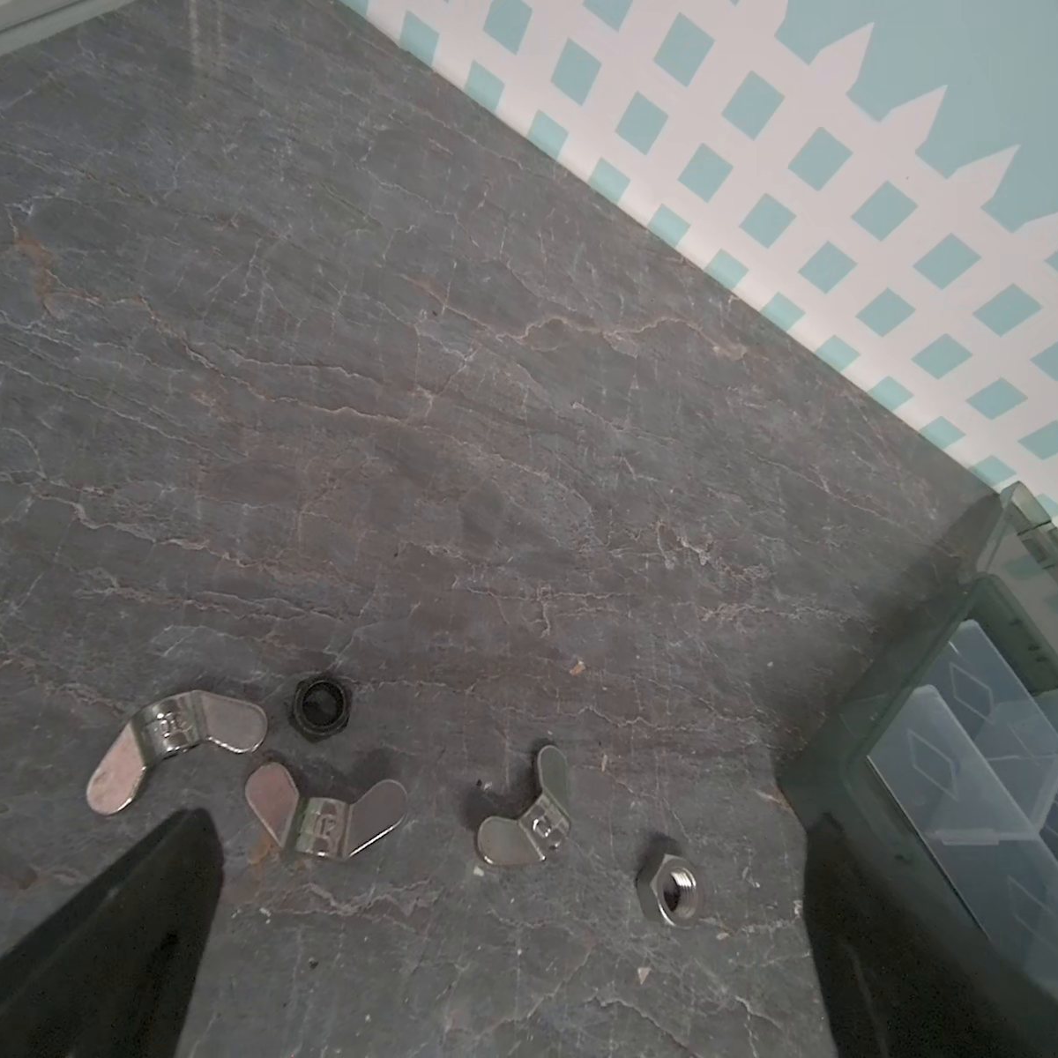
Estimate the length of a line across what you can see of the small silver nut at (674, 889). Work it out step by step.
Actual size ≈ 2.7 cm
Edge pixels: (637, 889), (701, 889)
Apparent size = 701 − 637 = 64 px
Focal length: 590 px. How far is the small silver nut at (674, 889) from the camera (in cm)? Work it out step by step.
Depth = focal length × actual size / apparent size = 590 × 2.7 / 64 = 24.9 cm
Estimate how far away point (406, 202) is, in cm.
36.6
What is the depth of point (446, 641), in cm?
25.8
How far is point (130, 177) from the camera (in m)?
0.29
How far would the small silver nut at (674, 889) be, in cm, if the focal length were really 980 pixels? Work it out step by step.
Depth = focal length × actual size / apparent size = 980 × 2.7 / 64 = 41.3 cm
